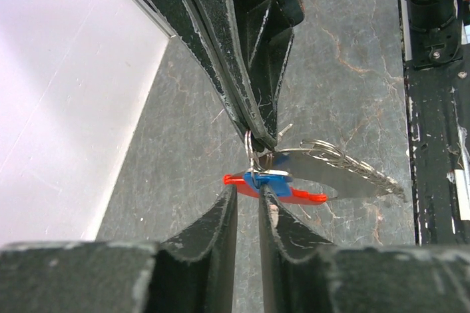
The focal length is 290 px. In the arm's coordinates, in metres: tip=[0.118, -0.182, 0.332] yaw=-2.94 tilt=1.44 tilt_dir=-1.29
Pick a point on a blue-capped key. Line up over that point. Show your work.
Blue-capped key: at (274, 185)
Spot straight below the gripper: (247, 189)
Error right in the picture ≈ 0.014 m
Error up in the picture ≈ 0.001 m
Picture right, in the arm's axes = (cos(yaw), sin(yaw)) = (cos(-2.94), sin(-2.94)) = (-0.980, -0.200)
Picture up, in the arm's axes = (-sin(yaw), cos(yaw)) = (0.200, -0.980)
Move = error right · picture right + error up · picture up = 0.014 · (-0.980, -0.200) + 0.001 · (0.200, -0.980) = (-0.014, -0.004) m
New position = tip + move = (0.118, -0.182) + (-0.014, -0.004) = (0.104, -0.186) m
Distance to move = √((-0.014)² + (-0.004)²) = 0.015 m
Already lined up (within 0.02 m)? 0.015 < 0.02, so yes
